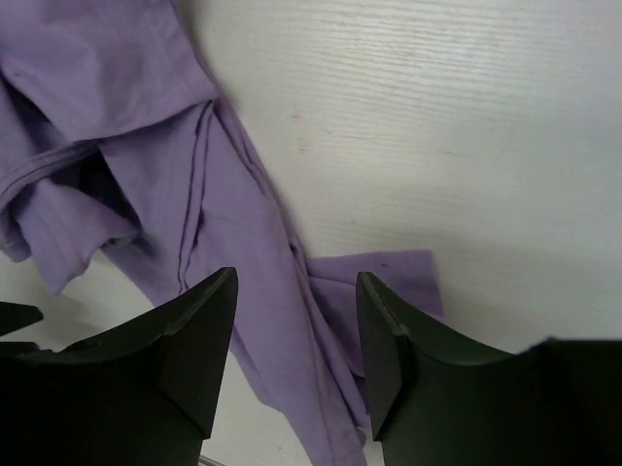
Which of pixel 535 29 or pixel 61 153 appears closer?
pixel 535 29

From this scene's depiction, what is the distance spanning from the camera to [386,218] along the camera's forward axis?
0.242 meters

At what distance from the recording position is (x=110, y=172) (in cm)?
28.2

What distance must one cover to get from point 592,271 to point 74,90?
30.8 centimetres

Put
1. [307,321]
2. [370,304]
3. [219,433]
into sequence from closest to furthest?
1. [370,304]
2. [307,321]
3. [219,433]

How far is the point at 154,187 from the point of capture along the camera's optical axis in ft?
0.859

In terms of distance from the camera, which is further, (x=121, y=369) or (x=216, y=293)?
(x=216, y=293)

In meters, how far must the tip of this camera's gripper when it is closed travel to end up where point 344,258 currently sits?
0.110

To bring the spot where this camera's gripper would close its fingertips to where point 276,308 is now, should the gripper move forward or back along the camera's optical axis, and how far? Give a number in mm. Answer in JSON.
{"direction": "forward", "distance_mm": 107}

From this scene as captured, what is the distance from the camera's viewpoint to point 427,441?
0.236 feet

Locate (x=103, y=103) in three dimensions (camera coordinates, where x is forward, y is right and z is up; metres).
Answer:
(0.213, -0.117, 0.077)

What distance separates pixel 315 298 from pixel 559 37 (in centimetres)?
20.4

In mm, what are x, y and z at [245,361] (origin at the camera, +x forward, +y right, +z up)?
(290, -50, -94)

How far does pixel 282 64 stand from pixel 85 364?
9.16 inches

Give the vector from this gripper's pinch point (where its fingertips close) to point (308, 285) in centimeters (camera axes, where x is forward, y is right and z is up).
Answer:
(11.1, 0.4, -1.6)

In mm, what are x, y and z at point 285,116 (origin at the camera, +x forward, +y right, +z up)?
(252, -17, 81)

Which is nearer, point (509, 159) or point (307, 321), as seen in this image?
point (509, 159)

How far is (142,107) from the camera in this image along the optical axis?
0.222 m

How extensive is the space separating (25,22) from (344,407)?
30.0 centimetres

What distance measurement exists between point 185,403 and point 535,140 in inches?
8.35

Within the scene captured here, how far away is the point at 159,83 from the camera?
22.6 centimetres

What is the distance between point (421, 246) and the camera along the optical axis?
0.238m

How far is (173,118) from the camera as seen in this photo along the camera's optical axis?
0.797 feet

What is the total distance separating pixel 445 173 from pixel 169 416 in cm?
19.6

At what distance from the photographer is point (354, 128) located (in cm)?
23.8

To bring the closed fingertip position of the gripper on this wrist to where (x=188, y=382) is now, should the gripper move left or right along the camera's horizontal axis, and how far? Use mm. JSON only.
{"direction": "left", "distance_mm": 25}

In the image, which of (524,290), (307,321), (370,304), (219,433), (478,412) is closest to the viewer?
(478,412)
